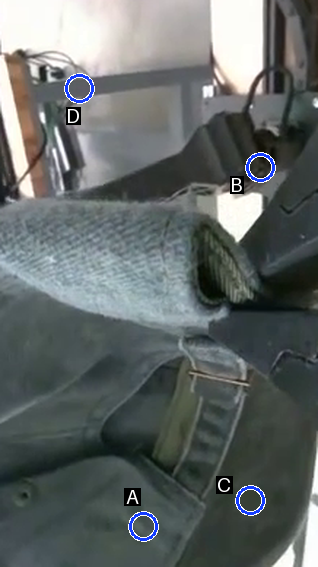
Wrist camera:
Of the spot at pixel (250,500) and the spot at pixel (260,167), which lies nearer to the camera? the spot at pixel (250,500)
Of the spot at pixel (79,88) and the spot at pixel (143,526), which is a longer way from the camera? the spot at pixel (79,88)
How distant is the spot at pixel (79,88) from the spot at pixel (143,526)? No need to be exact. 60 in
